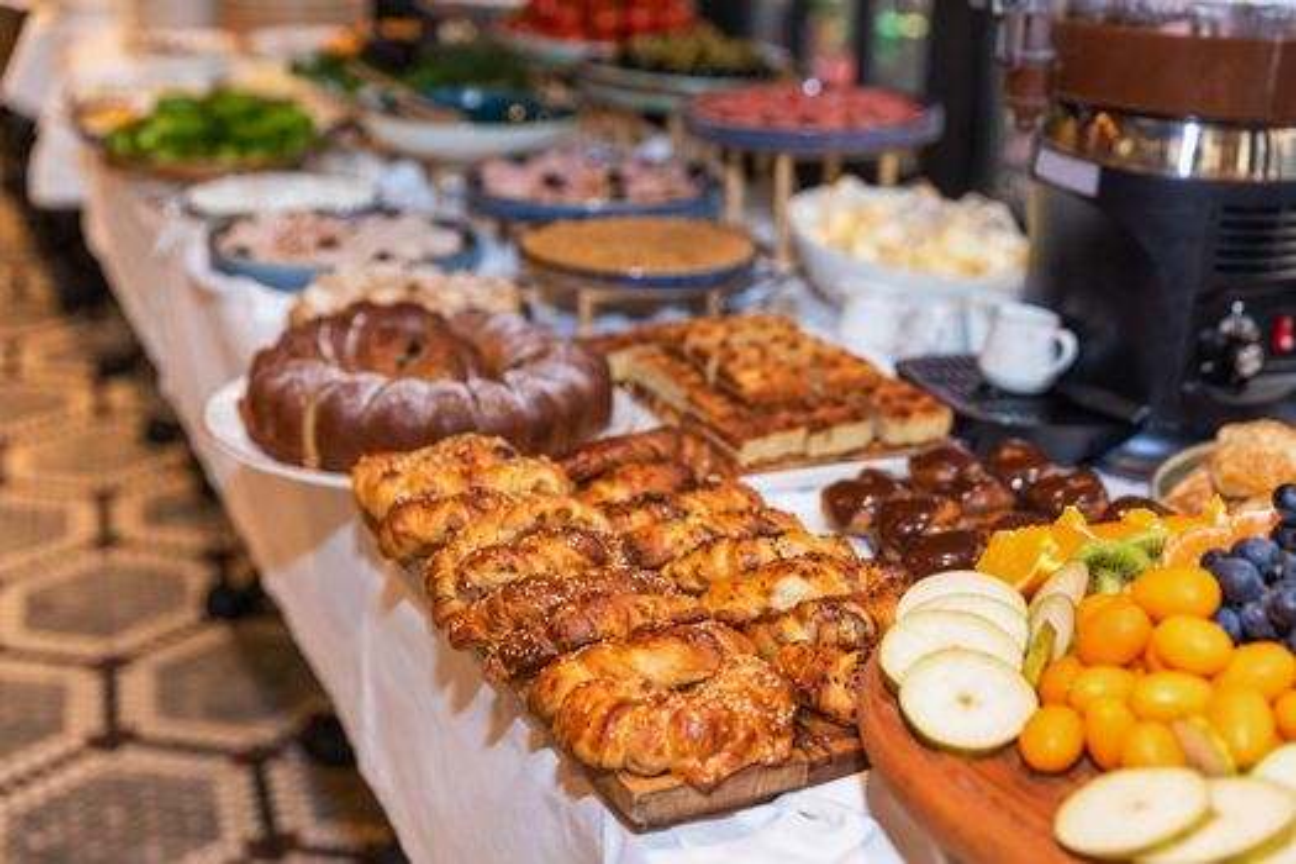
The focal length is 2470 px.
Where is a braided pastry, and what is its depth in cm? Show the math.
Location: (682, 724)
Endpoints: (554, 731), (793, 714)
Apparent size = √((793 - 554)² + (731 - 714)²) = 240 px
True size ≈ 12.7 cm
Distance from the camera = focal length · true size / apparent size = 2470 · 12.7 / 240 = 130.7 cm
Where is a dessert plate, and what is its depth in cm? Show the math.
Location: (332, 480)
Endpoints: (218, 440), (657, 420)
Apparent size = √((657 - 218)² + (440 - 420)²) = 439 px
True size ≈ 31.4 cm
Distance from the camera = focal length · true size / apparent size = 2470 · 31.4 / 439 = 176.7 cm
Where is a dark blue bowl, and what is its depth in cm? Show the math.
Location: (309, 272)
Endpoints: (216, 267), (480, 253)
Apparent size = √((480 - 216)² + (267 - 253)²) = 264 px
True size ≈ 22.6 cm
Distance from the camera = focal length · true size / apparent size = 2470 · 22.6 / 264 = 211.4 cm
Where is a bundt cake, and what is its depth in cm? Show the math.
Location: (418, 386)
Endpoints: (250, 391), (610, 381)
Apparent size = √((610 - 250)² + (391 - 381)²) = 360 px
True size ≈ 24.8 cm
Distance from the camera = focal length · true size / apparent size = 2470 · 24.8 / 360 = 170.2 cm
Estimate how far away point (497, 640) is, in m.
1.405
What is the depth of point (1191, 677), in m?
1.231
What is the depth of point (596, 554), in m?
1.457
